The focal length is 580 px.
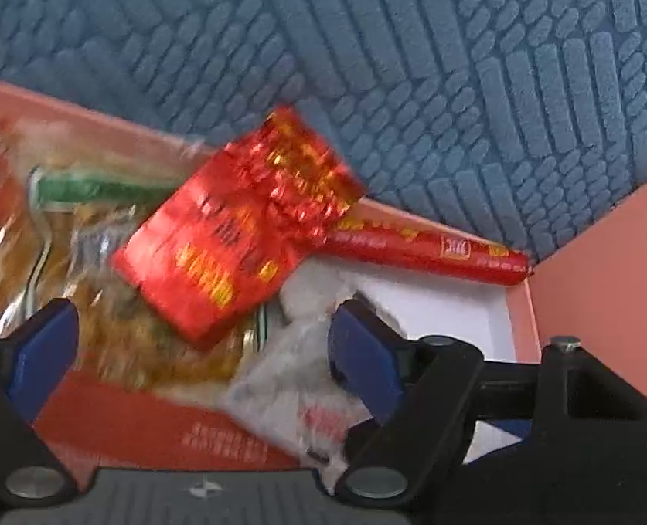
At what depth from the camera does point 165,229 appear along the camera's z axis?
19.4cm

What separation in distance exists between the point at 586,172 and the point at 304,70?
0.146 metres

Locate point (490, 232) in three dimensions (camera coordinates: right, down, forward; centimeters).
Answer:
(8.6, -1.4, 28.8)

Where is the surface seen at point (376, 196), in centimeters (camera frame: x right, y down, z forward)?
(2.4, -3.0, 26.4)

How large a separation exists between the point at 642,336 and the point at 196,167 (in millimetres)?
226

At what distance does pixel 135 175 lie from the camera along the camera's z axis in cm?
20.2

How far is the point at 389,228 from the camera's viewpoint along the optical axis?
263 mm

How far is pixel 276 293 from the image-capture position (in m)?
0.220

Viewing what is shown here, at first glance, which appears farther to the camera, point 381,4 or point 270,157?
point 270,157

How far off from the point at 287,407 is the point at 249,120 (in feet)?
0.375

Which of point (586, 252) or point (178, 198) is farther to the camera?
point (586, 252)

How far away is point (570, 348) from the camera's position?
0.337 feet

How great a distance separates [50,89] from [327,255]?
0.137m

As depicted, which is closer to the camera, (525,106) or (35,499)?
(35,499)

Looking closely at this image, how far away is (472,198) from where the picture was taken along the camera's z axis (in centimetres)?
26.6

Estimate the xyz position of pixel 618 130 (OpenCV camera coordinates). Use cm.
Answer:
(13.7, -5.4, 23.3)

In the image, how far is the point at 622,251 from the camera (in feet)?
0.880

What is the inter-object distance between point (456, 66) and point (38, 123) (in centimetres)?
16.5

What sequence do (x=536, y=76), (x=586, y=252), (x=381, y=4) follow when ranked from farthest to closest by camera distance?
1. (x=586, y=252)
2. (x=536, y=76)
3. (x=381, y=4)

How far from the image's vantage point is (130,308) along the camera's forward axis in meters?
0.188

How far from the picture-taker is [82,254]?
0.603ft

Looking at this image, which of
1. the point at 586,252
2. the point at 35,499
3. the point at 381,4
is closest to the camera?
the point at 35,499

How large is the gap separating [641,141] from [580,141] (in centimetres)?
3.3
